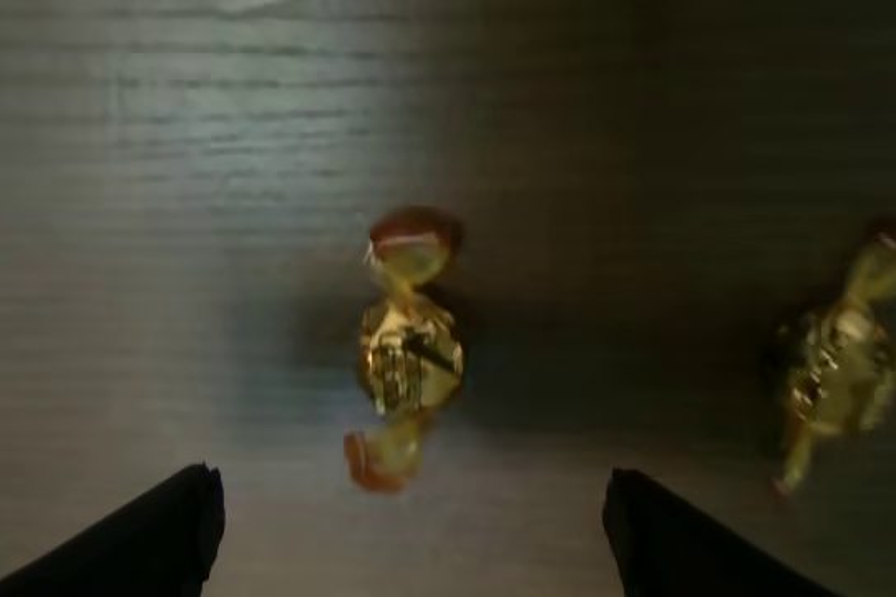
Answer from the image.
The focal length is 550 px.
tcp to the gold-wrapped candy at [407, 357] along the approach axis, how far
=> 1.7cm.
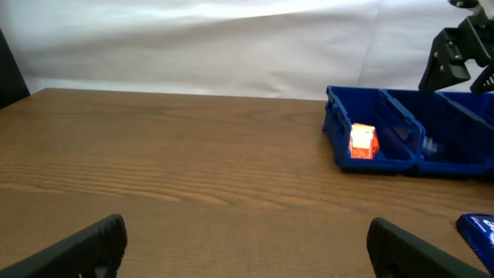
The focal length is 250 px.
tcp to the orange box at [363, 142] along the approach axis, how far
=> 27.2cm.
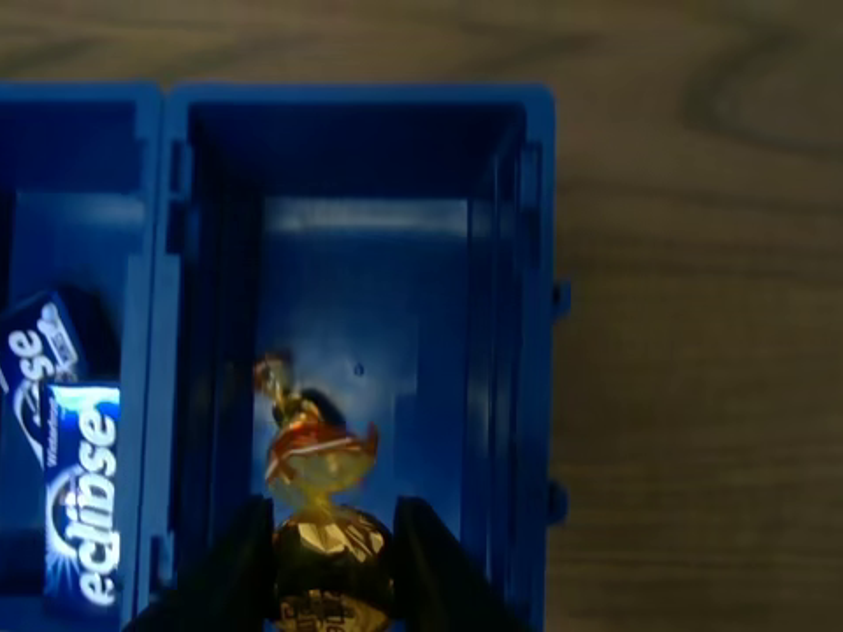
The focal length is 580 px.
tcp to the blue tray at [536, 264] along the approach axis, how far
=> 6.2cm.
